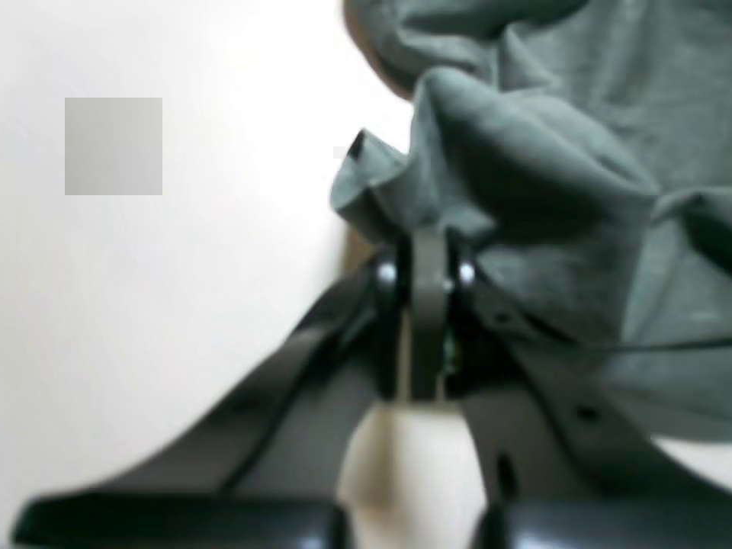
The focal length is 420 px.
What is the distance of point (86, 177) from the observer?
195 millimetres

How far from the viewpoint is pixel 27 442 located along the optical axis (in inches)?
6.95

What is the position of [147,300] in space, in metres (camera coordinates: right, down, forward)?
(-0.089, 0.011, 0.182)

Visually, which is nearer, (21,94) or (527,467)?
(527,467)

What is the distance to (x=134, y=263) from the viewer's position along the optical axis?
185 millimetres

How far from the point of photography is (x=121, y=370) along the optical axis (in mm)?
178

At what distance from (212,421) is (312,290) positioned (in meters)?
0.11

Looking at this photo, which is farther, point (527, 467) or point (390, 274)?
point (390, 274)

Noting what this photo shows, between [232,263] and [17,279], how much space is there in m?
0.09

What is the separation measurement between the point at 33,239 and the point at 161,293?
0.06 meters

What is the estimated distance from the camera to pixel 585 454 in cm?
5.1

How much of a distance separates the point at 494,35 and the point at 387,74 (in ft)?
0.16

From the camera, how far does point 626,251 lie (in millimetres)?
130

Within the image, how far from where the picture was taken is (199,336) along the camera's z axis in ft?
0.58

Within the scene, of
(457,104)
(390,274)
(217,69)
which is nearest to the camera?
(390,274)

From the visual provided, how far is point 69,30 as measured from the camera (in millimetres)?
210

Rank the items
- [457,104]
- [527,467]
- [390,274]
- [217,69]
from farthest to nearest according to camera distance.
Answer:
1. [217,69]
2. [457,104]
3. [390,274]
4. [527,467]

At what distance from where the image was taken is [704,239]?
5.75 inches

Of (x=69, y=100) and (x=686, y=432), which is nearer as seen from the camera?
(x=686, y=432)

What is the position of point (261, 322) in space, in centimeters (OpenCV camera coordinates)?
(-4.2, 2.0, 17.5)

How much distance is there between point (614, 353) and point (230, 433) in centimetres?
13.4

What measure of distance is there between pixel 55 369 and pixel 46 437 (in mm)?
26

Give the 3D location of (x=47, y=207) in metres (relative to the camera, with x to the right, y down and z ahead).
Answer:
(-0.135, -0.029, 0.194)
